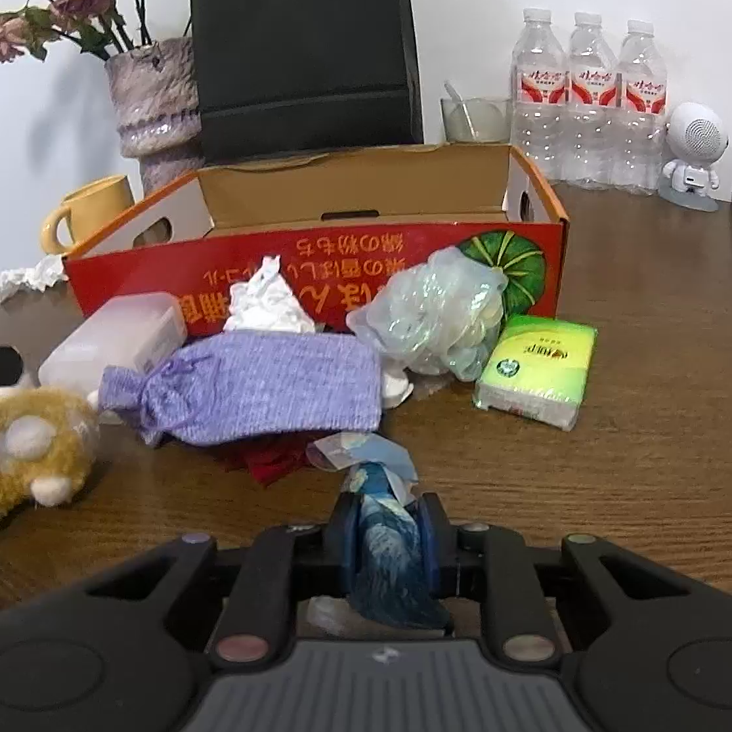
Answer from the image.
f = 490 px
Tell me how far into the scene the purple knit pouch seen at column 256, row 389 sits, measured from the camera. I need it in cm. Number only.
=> 18.1
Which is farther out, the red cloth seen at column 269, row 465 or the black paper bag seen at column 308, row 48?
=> black paper bag
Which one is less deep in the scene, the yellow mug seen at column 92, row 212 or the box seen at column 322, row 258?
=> box
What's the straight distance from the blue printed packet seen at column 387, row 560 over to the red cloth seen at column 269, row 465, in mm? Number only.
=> 106
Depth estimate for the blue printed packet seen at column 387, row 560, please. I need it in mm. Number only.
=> 111
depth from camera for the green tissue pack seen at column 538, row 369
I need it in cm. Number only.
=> 22.5
